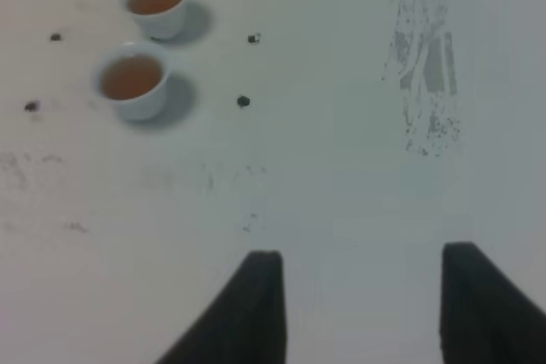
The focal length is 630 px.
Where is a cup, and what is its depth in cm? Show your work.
Pixel: (126, 77)
Endpoints: (112, 52), (163, 106)
Apparent size = sqrt((163 - 112)^2 + (106 - 52)^2) = 74 px
Physical size ≈ 5.4 cm
Distance = focal length * physical size / apparent size = 630 * 5.4 / 74 = 46.0 cm
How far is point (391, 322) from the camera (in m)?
0.37
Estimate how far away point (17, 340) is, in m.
0.38
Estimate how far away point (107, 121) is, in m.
0.47
